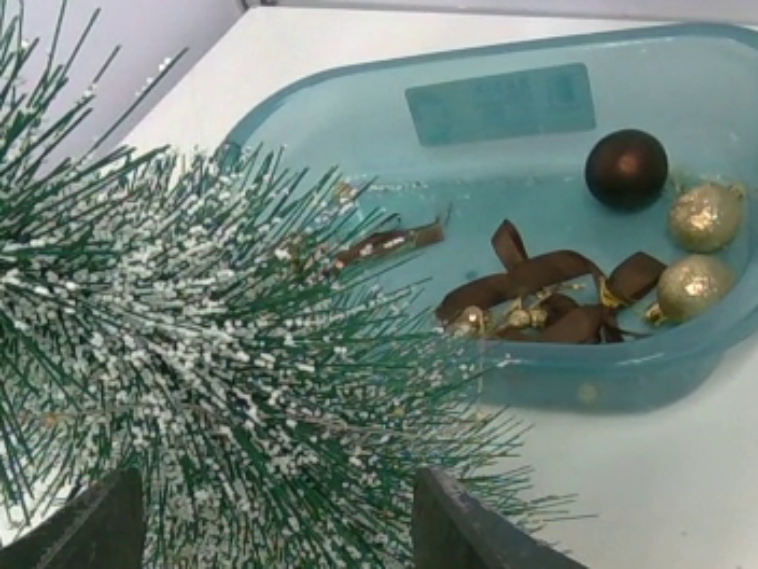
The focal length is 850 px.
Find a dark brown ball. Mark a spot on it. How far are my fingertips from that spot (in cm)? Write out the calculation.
Where the fingertips would meet: pixel (273, 489), depth ≈ 14.9 cm
Dark brown ball: pixel (627, 167), depth ≈ 49.8 cm
Ahead = object depth - fingertip depth = 49.8 - 14.9 = 34.9 cm
Right of the fingertips ≈ 20.7 cm
Down from the fingertips ≈ -15.1 cm
Total distance = √(ahead² + right² + down²) = √(34.9² + 20.7² + (-15.1)²) = 43.3 cm
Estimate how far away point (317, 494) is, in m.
0.175
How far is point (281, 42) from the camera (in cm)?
83.9
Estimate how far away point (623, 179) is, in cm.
50.0
